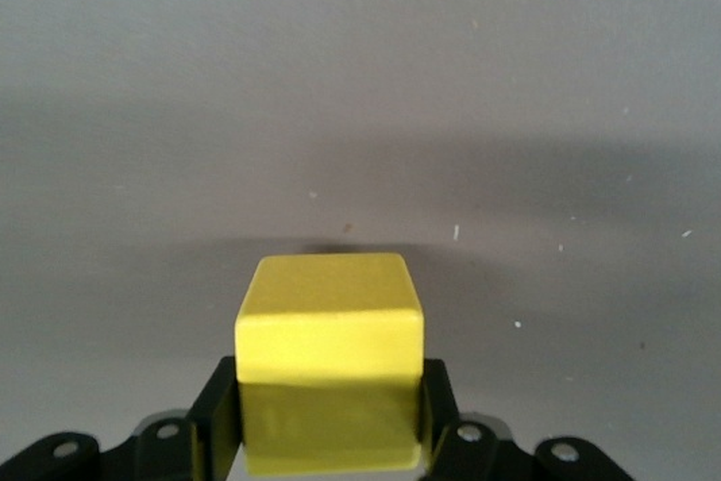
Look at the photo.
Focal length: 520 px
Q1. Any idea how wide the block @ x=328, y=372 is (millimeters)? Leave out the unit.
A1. 50

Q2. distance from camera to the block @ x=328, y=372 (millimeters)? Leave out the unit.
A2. 139

